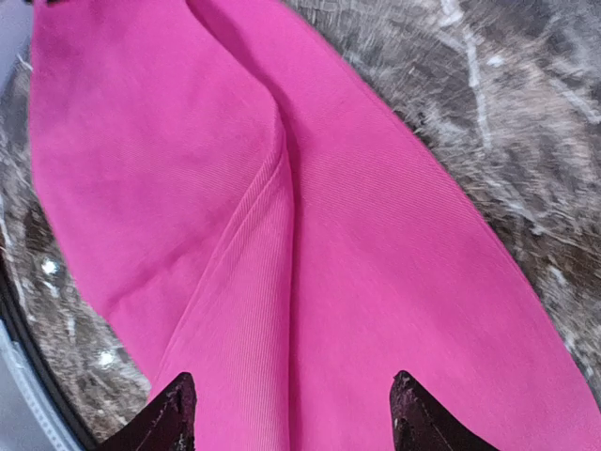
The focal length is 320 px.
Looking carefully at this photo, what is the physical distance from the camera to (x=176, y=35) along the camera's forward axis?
222mm

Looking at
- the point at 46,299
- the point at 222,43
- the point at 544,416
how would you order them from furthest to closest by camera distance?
the point at 46,299
the point at 222,43
the point at 544,416

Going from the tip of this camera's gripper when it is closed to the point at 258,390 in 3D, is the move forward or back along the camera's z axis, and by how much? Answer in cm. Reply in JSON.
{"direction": "forward", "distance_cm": 8.6}

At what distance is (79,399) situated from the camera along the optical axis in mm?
253

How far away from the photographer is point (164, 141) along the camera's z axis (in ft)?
0.722

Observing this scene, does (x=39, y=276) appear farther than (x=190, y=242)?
Yes

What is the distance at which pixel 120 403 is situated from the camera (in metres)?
0.233

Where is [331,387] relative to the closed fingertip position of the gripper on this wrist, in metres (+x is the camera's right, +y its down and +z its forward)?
(0.024, 0.045, 0.083)

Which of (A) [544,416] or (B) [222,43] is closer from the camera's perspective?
(A) [544,416]

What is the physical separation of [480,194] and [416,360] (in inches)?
3.95

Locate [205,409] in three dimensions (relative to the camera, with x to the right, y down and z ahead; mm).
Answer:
(-59, 124, 189)

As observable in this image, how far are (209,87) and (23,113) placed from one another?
1.059 ft

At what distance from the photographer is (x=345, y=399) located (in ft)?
0.568

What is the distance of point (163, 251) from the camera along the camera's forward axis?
0.214 meters

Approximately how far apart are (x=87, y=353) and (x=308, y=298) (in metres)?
0.227

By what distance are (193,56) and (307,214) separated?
15.2 centimetres

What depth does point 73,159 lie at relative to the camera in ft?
0.825

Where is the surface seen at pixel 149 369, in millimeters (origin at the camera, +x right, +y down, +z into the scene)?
(-109, 110, 214)

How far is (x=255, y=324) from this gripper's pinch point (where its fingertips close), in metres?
0.095

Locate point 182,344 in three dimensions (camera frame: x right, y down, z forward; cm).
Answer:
(-7.5, 8.1, 20.2)

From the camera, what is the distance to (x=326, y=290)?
18.1 cm

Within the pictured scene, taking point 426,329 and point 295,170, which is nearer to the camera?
point 426,329

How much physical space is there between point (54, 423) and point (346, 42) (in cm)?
49.5

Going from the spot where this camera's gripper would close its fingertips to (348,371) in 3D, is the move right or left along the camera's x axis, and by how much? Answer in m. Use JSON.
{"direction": "right", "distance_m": 0.033}

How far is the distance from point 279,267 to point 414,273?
77mm

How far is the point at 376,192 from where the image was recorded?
0.576 ft

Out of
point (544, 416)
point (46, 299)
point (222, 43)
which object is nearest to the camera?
point (544, 416)
